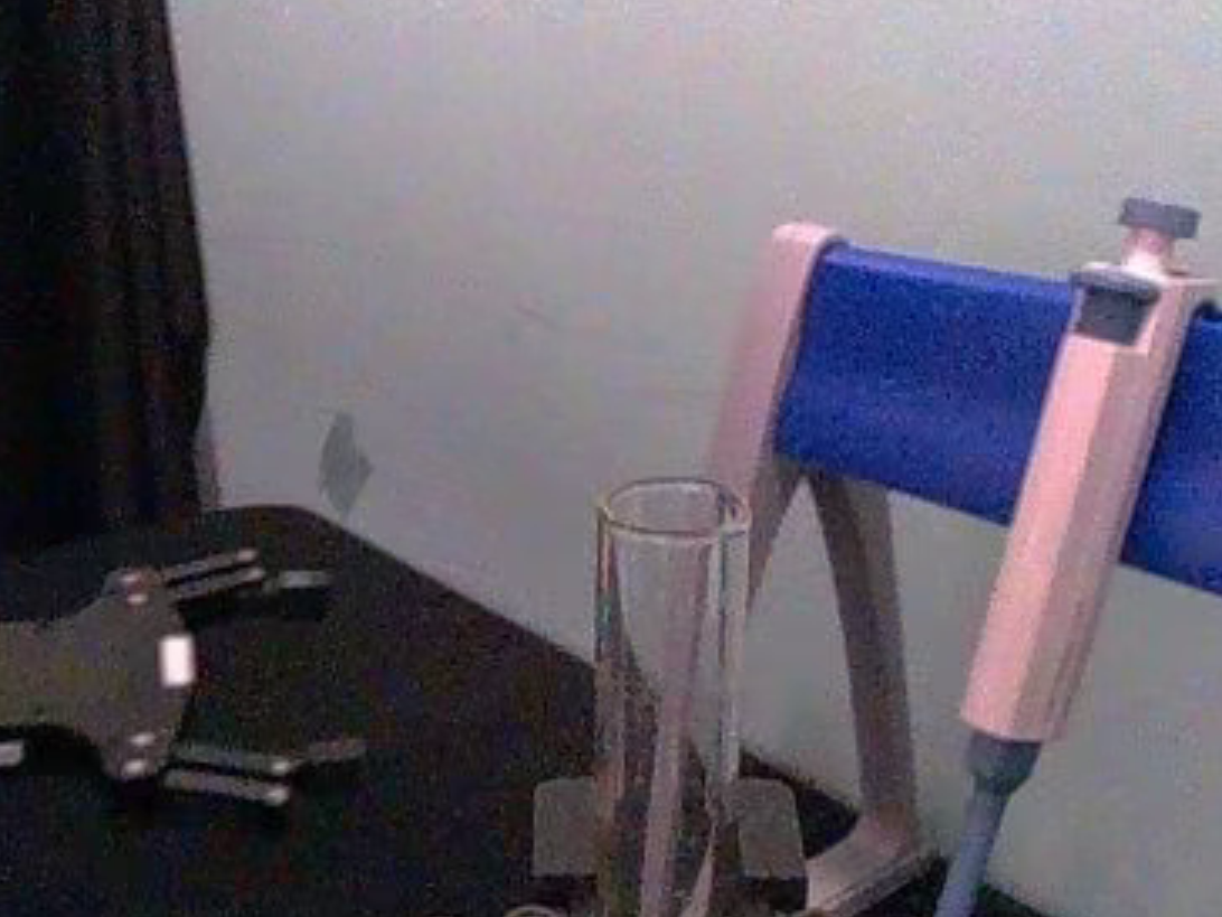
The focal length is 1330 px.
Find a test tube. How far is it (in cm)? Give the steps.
Pixel: (673, 827)
Endpoints: (598, 782), (729, 785)
Span in pixels = √((729 - 598)² + (785 - 782)²) = 131 px
Physical span ≈ 1.4 cm
Distance from the camera = focal length × physical span / span in pixels = 1330 × 1.4 / 131 = 14.2 cm
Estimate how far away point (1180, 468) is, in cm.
32.5
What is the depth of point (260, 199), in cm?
93.2
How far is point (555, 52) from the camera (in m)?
0.67
